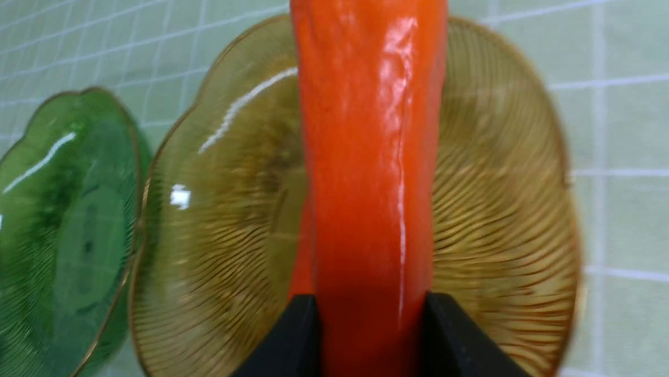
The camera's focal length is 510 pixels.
depth of the point at (318, 48)
=> About 0.101 meters.
Say whether the point at (85, 247) sits closer to the lens than the point at (389, 170) does. Yes or no?
=> No.
Who's closer to the camera, the point at (347, 141) or the point at (607, 88)?
=> The point at (347, 141).
camera to the point at (467, 214) distance pls
=> About 0.227 meters.
From the camera, how far is the point at (119, 131)?
=> About 0.386 meters.
Measure the straight-line distance from the point at (467, 214) to the point at (389, 170).
=> About 0.138 meters.
